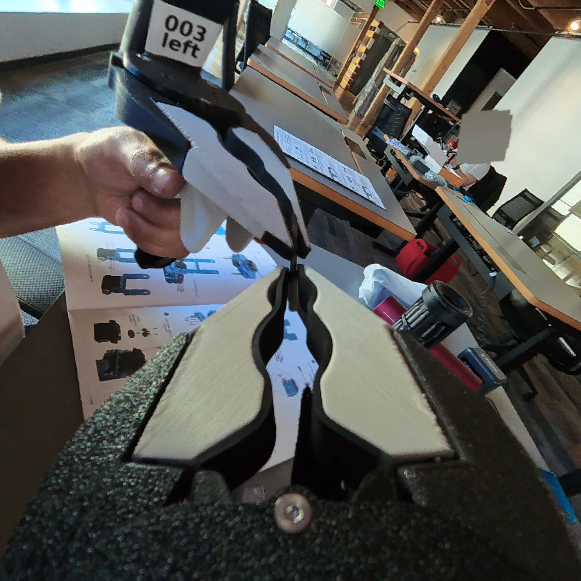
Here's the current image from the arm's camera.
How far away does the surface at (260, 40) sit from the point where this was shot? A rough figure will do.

Approximately 292 centimetres

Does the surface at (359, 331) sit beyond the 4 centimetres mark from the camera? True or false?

True

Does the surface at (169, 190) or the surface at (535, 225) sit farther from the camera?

The surface at (535, 225)

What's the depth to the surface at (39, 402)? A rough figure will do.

Approximately 27 centimetres

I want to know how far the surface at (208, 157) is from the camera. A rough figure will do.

Approximately 15 centimetres

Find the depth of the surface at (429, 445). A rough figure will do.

Approximately 6 centimetres

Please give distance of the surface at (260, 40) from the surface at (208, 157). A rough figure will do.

Approximately 347 centimetres

